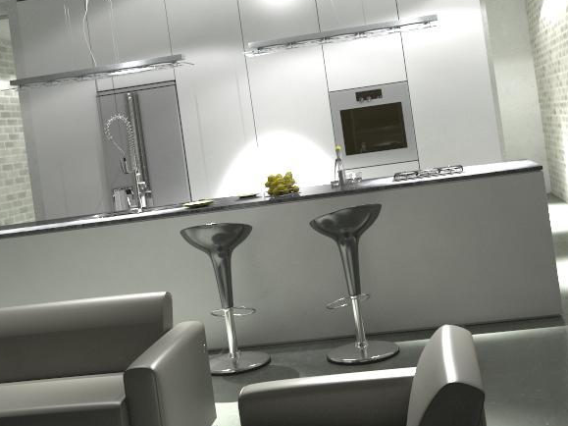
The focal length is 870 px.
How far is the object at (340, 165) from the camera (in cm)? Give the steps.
Edges: (336, 145), (341, 186)
True span ≈ 30.1 cm
Apparent span = √((341 - 336)² + (186 - 145)²) = 41 px
Depth = focal length · true span / apparent span = 870 · 30.1 / 41 = 638.7 cm
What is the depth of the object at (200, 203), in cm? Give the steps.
Edges: (184, 206), (214, 201)
True span ≈ 21.6 cm
Apparent span = √((214 - 184)² + (206 - 201)²) = 30 px
Depth = focal length · true span / apparent span = 870 · 21.6 / 30 = 626.4 cm
